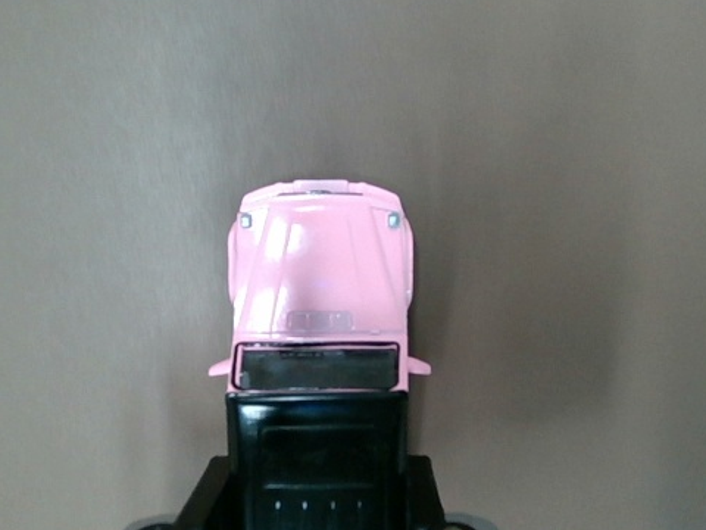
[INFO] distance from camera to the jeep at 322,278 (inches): 6.0
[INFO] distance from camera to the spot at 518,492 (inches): 7.1
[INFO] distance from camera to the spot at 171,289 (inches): 6.6
